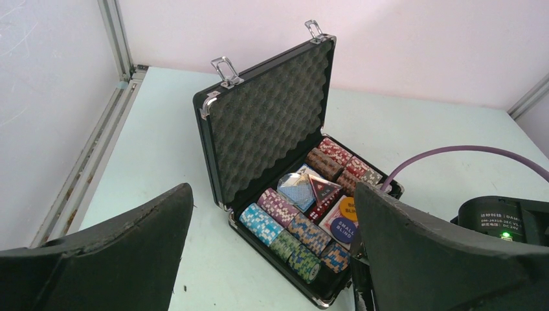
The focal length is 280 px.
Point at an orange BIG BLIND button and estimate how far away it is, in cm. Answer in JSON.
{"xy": [347, 210], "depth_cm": 50.7}
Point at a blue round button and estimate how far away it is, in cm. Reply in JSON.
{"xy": [342, 228], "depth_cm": 48.1}
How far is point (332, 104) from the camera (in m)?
0.75
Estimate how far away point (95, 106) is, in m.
0.61
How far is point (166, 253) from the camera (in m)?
0.11
